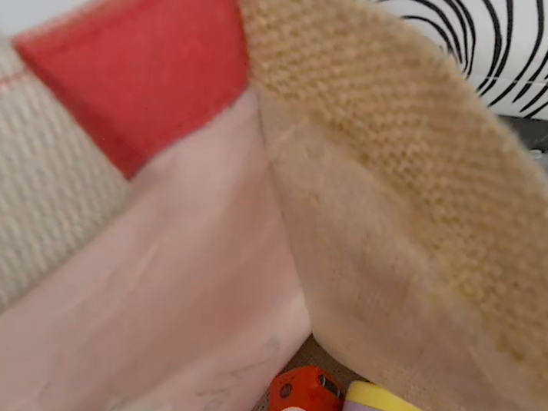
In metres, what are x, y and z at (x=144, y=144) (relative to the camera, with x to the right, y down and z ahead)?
(-0.023, -0.010, 0.102)

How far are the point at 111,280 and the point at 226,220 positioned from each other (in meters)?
0.032

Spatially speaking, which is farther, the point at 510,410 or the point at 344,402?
the point at 344,402

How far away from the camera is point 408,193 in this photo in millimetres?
85

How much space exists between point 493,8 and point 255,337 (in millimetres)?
231

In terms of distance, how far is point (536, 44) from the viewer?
1.055 ft

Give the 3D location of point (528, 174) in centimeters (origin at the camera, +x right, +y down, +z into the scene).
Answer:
(3.3, -0.4, 6.5)

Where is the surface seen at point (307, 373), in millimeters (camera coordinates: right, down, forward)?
(18, 81, 254)

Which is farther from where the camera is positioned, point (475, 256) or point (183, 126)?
point (183, 126)

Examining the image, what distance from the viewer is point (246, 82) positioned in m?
0.106

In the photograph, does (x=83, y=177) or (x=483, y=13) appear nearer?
(x=83, y=177)

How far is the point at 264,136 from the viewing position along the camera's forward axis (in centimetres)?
11.7

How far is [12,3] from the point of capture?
41.0 cm

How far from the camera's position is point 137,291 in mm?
131

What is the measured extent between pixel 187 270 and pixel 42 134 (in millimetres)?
60

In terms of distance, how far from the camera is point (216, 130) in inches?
4.36

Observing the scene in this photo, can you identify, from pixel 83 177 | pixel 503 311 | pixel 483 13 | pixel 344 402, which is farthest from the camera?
pixel 483 13

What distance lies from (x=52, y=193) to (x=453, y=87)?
0.068 meters

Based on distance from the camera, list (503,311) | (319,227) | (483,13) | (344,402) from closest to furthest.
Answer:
(503,311)
(319,227)
(344,402)
(483,13)

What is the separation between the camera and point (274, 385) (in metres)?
0.260

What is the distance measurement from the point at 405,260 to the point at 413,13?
26.9cm

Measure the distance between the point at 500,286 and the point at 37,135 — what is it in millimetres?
76

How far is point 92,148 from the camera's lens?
0.095 metres
